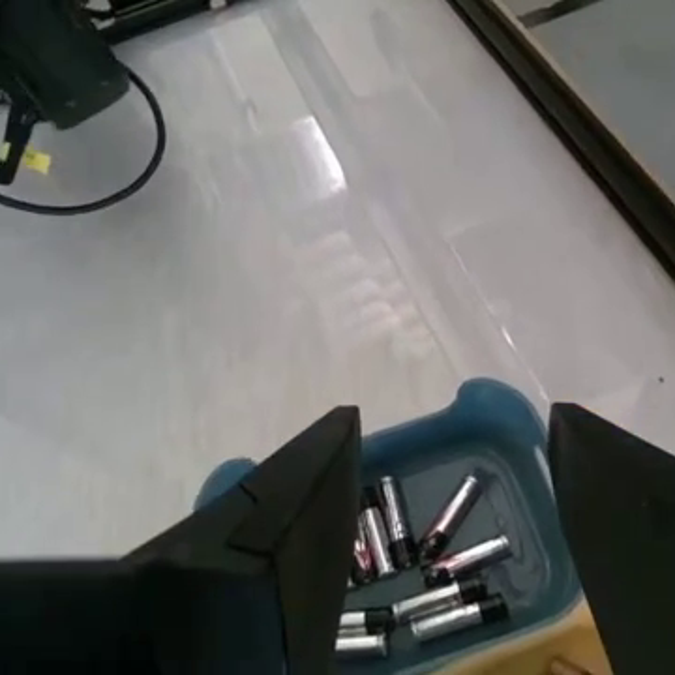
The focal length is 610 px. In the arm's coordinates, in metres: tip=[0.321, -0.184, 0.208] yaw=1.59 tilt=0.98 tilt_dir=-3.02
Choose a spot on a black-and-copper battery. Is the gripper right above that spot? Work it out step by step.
Black-and-copper battery: at (404, 546)
Where the gripper would land: (490, 631)
Gap right in the picture ≈ -0.038 m
Gap up in the picture ≈ 0.038 m
Picture right, in the arm's axes = (cos(yaw), sin(yaw)) = (cos(1.59), sin(1.59)) = (-0.019, 1.000)
Picture up, in the arm's axes = (-sin(yaw), cos(yaw)) = (-1.000, -0.019)
Move = gap right × picture right + gap up × picture up = -0.038 × (-0.019, 1.000) + 0.038 × (-1.000, -0.019) = (-0.037, -0.039) m
Goal = tip + move = (0.321, -0.184) + (-0.037, -0.039) = (0.284, -0.223) m
Length of the move = √((-0.037)² + (-0.039)²) = 0.054 m
Lined up (within 0.02 m)? 0.054 ≥ 0.02, so no
